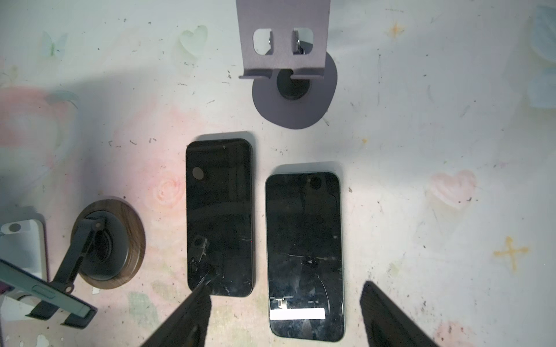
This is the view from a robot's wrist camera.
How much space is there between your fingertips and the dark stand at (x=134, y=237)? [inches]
7.9
